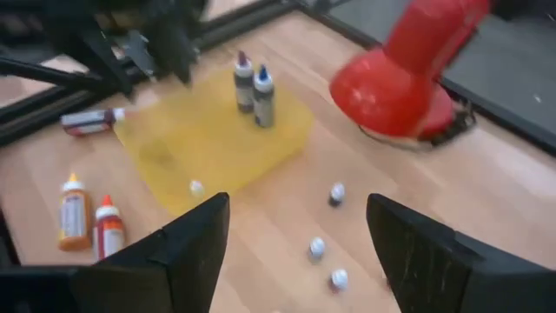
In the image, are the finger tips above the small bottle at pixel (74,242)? yes
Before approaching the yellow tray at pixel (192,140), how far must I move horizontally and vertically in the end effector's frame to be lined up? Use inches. left 6.2 in, then down 3.6 in
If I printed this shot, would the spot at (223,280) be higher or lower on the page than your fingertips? lower
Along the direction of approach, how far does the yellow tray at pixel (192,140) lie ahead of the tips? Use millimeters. ~366 mm
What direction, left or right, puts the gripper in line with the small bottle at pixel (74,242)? left
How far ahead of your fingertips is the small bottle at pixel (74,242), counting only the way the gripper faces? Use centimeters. ~19.8 cm
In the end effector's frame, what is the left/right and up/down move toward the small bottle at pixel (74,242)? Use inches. left 10.6 in, then down 6.8 in
